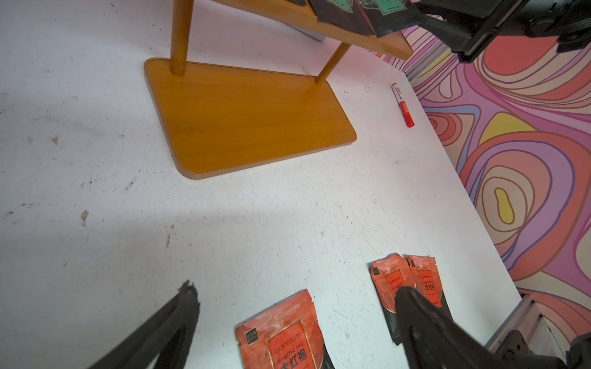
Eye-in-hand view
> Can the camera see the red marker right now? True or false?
true
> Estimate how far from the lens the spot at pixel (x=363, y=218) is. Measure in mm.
309 mm
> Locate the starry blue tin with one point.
starry blue tin not visible
